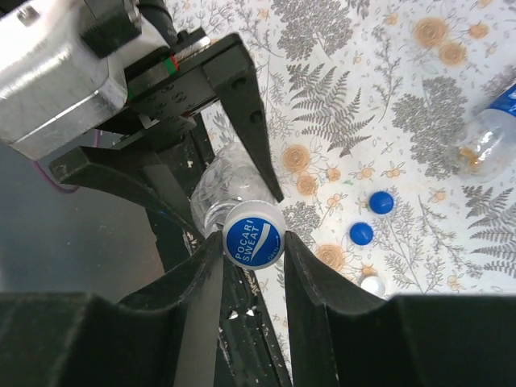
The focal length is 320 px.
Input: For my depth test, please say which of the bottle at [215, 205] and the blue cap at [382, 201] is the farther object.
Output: I think the blue cap.
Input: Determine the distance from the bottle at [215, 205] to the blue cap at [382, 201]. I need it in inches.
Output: Roughly 11.1in in a straight line.
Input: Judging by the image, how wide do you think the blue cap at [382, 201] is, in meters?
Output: I'd say 0.029m.
